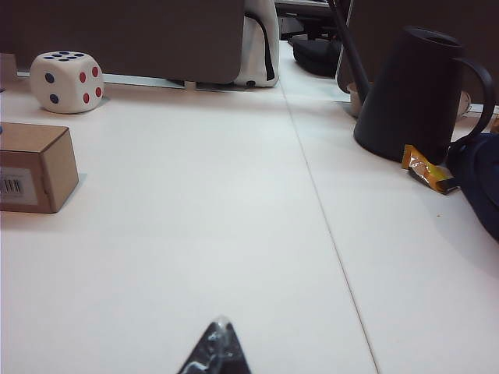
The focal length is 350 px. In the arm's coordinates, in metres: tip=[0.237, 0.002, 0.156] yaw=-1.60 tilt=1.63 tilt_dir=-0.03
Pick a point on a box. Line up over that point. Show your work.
Box: pixel (35, 168)
Spot straight below the gripper: below the image
Error right in the image ≈ -0.191 m
Error up in the image ≈ 0.227 m
Image right, in the arm's axes = (cos(yaw), sin(yaw)) = (cos(-1.60), sin(-1.60)) = (-0.029, -1.000)
Image up, in the arm's axes = (-sin(yaw), cos(yaw)) = (1.000, -0.029)
Move = error right × image right + error up × image up = -0.191 × (-0.029, -1.000) + 0.227 × (1.000, -0.029) = (0.233, 0.184) m
Target = tip + move = (0.237, 0.002) + (0.233, 0.184) = (0.470, 0.186) m
Distance to move = √(0.233² + 0.184²) = 0.297 m
Lined up to begin with (within 0.02 m)? 0.297 ≥ 0.02, so no
